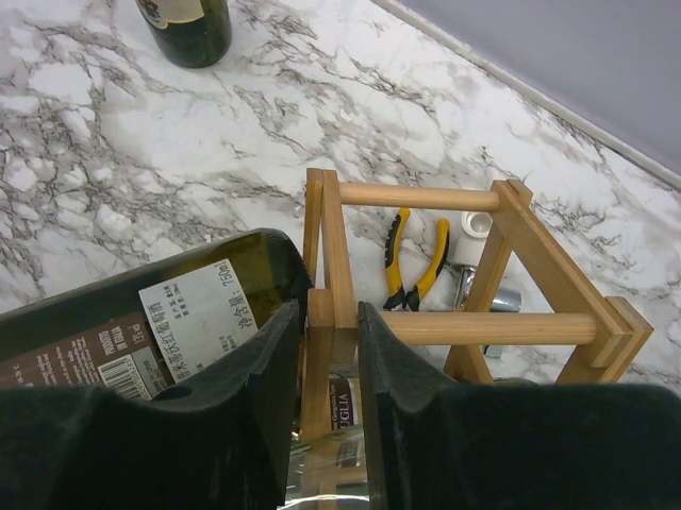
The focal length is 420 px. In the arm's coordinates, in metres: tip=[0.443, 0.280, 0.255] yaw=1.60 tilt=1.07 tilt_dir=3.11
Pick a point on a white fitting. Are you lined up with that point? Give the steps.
White fitting: pixel (476, 223)
Where the gripper would land if lowered straight down: (327, 312)
Gap right in the image: about 0.147 m
Gap up in the image: about 0.093 m
Image right, in the arm's axes = (cos(yaw), sin(yaw)) = (cos(1.60), sin(1.60)) = (-0.029, 1.000)
Image up, in the arm's axes = (-sin(yaw), cos(yaw)) = (-1.000, -0.029)
Move = gap right * image right + gap up * image up = 0.147 * (-0.029, 1.000) + 0.093 * (-1.000, -0.029) = (-0.097, 0.144) m
Target = tip + move = (0.443, 0.280) + (-0.097, 0.144) = (0.346, 0.424) m
Distance to move = sqrt((-0.097)^2 + 0.144^2) = 0.174 m
Lined up (within 0.02 m)? 0.174 >= 0.02, so no
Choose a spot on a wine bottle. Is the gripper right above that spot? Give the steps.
Wine bottle: pixel (189, 29)
Where the gripper would land if lowered straight down: (327, 312)
Gap right in the image: about -0.105 m
Gap up in the image: about 0.249 m
Image right, in the arm's axes = (cos(yaw), sin(yaw)) = (cos(1.60), sin(1.60)) = (-0.029, 1.000)
Image up, in the arm's axes = (-sin(yaw), cos(yaw)) = (-1.000, -0.029)
Move = gap right * image right + gap up * image up = -0.105 * (-0.029, 1.000) + 0.249 * (-1.000, -0.029) = (-0.246, -0.112) m
Target = tip + move = (0.443, 0.280) + (-0.246, -0.112) = (0.197, 0.168) m
Distance to move = sqrt((-0.246)^2 + (-0.112)^2) = 0.270 m
Lined up (within 0.02 m)? 0.270 >= 0.02, so no
